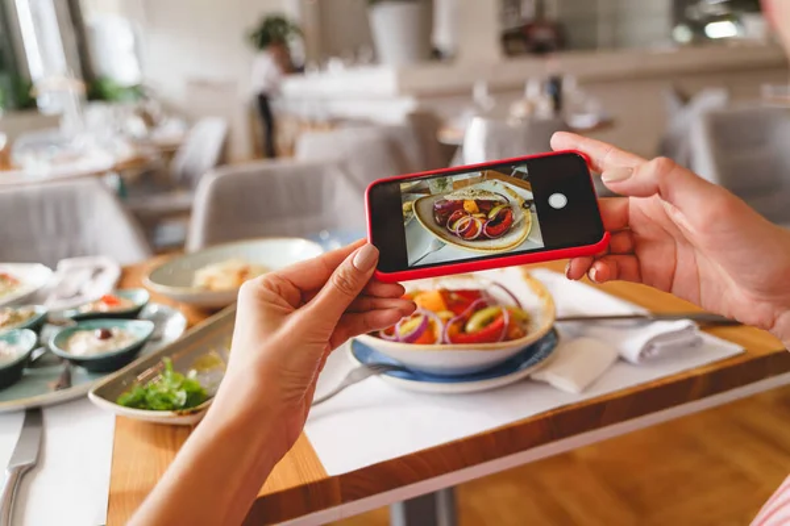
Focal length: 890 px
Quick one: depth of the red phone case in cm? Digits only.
50.7
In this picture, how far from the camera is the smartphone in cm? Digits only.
52.9
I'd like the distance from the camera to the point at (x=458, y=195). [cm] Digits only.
53.3
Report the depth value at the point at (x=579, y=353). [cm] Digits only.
57.4
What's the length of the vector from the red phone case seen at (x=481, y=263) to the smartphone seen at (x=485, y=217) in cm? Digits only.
3.5
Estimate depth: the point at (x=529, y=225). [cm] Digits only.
52.6
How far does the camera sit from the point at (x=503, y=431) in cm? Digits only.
52.0
